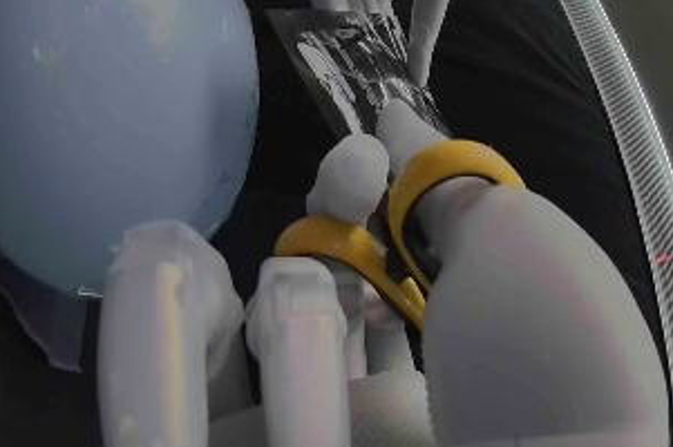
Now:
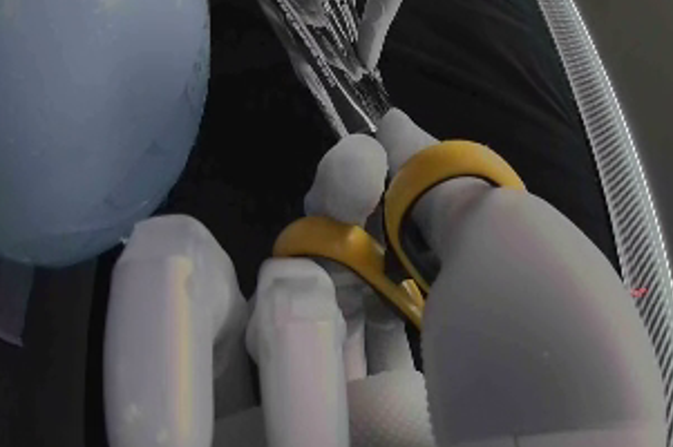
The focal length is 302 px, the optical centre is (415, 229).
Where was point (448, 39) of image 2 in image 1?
[458, 19]
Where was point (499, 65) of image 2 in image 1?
[511, 41]
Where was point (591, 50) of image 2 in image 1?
[602, 17]
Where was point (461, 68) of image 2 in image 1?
[474, 47]
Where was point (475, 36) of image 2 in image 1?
[485, 14]
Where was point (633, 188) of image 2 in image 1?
[652, 154]
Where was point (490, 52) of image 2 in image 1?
[501, 29]
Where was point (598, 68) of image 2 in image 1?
[609, 35]
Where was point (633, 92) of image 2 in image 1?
[647, 57]
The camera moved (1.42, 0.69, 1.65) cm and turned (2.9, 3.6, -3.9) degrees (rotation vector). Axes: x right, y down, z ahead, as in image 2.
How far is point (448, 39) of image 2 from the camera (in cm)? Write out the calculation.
Match in image 1: (458, 19)
Lens distortion: too large to triangulate
Depth by eye ≈ 112.2 cm
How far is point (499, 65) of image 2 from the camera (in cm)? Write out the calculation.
Match in image 1: (511, 41)
Lens distortion: too large to triangulate
Depth by eye ≈ 124.5 cm
